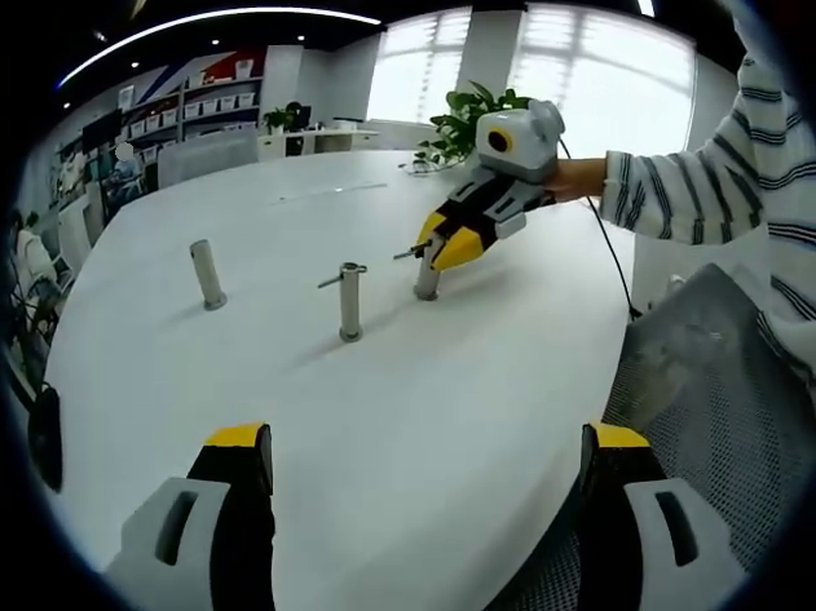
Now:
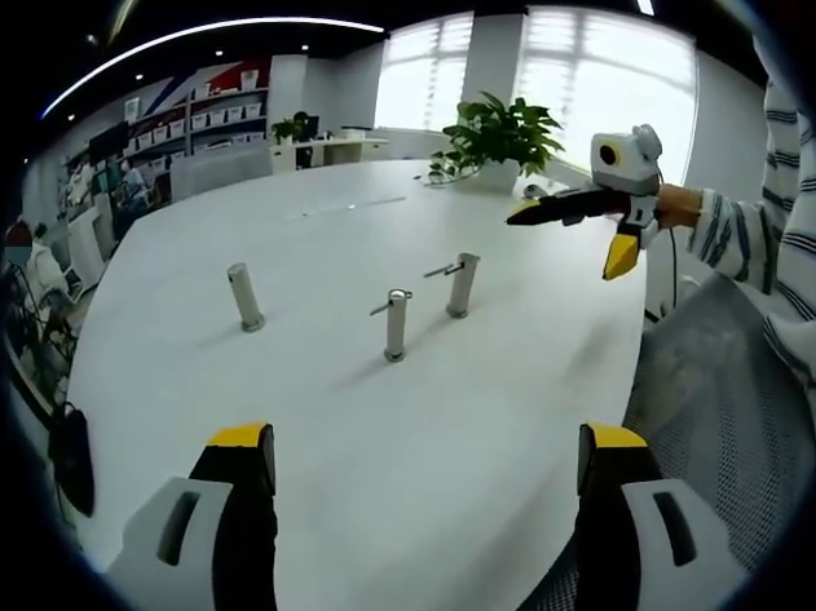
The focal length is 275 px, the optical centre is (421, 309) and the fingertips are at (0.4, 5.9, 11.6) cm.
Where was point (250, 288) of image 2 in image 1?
[212, 265]
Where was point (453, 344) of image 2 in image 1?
[416, 326]
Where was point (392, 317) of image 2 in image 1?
[344, 292]
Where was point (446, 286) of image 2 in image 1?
[415, 268]
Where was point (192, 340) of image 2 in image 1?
[157, 319]
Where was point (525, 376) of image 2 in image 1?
[494, 362]
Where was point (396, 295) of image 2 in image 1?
[347, 268]
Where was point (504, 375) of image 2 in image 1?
[470, 360]
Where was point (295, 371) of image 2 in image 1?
[250, 349]
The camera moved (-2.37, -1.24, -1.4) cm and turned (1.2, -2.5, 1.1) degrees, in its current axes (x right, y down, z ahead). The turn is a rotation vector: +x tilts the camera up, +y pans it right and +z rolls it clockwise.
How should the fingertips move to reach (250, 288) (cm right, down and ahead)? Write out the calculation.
In image 1: (212, 265)
Lens distortion: too large to triangulate
Depth by eye ≈ 21.6 cm
Right of the camera ≈ -15.7 cm
Down from the camera ≈ -2.0 cm
Offset = (right, down, depth) - fingertips = (-15.7, -2.0, 21.6) - (0.4, 5.9, 11.6) = (-16.1, -7.9, 10.0) cm
Would the fingertips close on that exact spot? no
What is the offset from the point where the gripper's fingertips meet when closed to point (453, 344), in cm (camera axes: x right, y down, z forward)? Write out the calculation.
In image 1: (416, 326)
Lens distortion: small
Corrected for the turn = (416, 326) rotated by (-1.2, 2.5, -1.1) degrees = (428, 332)
Disparity in x = 428 - 453 = -25 px
Pixels from centre = 428 - 421 = 7 px
Depth = (focal length * move right - pixels from centre * move ahead) / disparity = (275 * (-2.37) - 7 * (-1.4)) / (-25) = (-651.75 - (-9.8)) / (-25) = -641.95 / (-25) = 25.7 cm
Right of the camera = (x - centre x) * depth / focal length = (453 - 421) * 25.7 / 275 = 3.0 cm
Down from the camera = (y - centre y) * depth / focal length = (344 - 309) * 25.7 / 275 = 3.3 cm
Offset = (right, down, depth) - fingertips = (3.0, 3.3, 25.7) - (0.4, 5.9, 11.6) = (2.6, -2.6, 14.1) cm
Would the fingertips close on that exact spot? no
